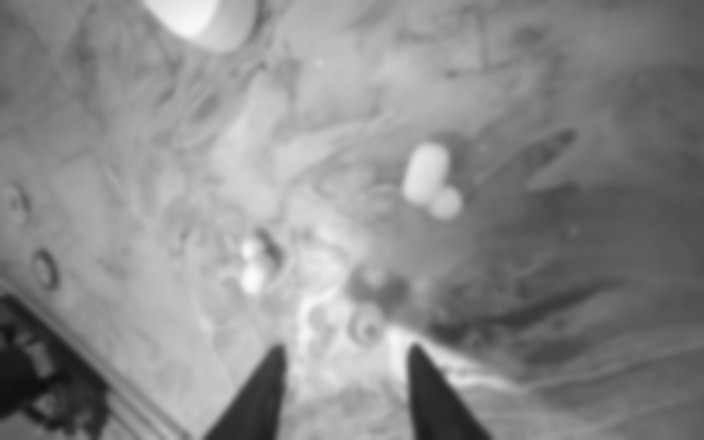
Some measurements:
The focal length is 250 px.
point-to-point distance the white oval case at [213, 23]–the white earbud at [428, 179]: 10.4 centimeters
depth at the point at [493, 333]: 10.0 centimeters
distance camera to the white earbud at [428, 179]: 8.7 centimeters
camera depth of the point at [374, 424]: 12.9 centimeters
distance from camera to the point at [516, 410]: 10.1 centimeters
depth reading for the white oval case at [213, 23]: 10.0 centimeters
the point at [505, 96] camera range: 8.6 centimeters
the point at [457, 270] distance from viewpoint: 10.1 centimeters
